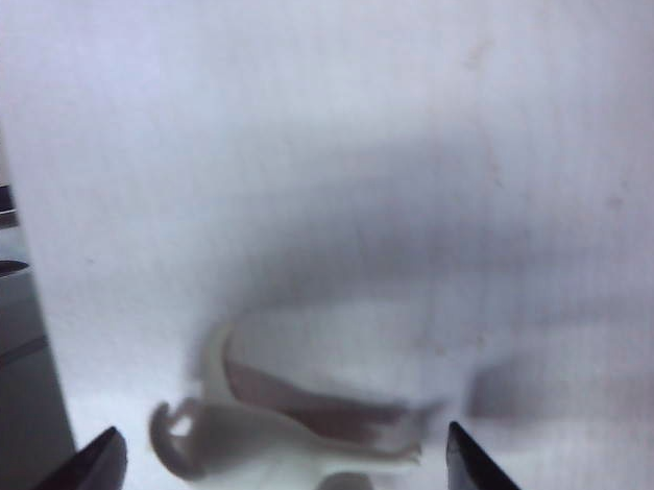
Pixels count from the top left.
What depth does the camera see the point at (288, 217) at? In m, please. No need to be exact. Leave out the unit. 0.11
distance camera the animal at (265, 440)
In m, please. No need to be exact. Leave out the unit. 0.10
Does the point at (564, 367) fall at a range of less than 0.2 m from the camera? Yes
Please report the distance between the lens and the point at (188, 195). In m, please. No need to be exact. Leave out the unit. 0.11
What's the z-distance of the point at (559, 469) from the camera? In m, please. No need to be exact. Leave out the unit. 0.11
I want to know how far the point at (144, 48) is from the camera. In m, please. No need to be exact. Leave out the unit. 0.10
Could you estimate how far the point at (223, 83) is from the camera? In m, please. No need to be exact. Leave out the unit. 0.10
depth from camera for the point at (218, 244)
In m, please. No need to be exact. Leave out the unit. 0.11
